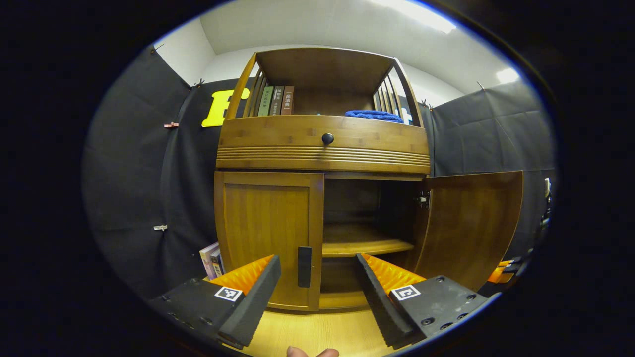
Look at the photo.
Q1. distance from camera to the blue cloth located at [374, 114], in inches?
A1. approx. 17.4 inches

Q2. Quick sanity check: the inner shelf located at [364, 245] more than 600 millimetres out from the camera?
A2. no

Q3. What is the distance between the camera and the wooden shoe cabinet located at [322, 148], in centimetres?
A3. approx. 35.0 centimetres

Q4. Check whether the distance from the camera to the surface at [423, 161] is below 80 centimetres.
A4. yes

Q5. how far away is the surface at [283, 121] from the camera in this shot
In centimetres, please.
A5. approx. 35.5 centimetres

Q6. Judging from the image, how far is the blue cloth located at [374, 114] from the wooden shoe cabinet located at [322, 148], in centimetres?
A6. approx. 24.8 centimetres

